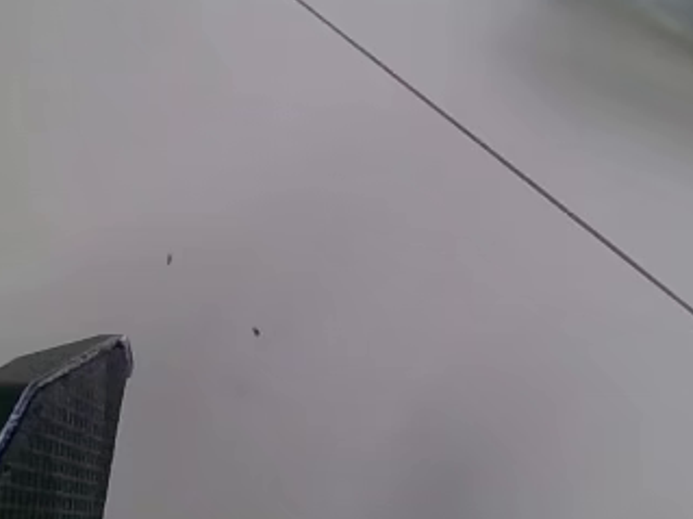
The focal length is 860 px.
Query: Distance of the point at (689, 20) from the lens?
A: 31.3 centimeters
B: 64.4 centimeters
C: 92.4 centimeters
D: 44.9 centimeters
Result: A
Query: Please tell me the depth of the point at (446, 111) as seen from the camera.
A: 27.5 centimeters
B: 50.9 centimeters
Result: A
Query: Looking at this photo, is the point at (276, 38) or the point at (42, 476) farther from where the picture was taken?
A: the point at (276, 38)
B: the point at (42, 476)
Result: A
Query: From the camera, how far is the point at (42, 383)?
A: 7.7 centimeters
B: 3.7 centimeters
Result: A
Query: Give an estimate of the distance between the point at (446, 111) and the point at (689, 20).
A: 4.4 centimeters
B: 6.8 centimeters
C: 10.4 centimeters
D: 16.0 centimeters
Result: C
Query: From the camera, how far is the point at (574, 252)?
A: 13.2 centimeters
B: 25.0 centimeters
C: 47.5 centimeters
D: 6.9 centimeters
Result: B
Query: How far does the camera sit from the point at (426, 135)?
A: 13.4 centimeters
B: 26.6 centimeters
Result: B
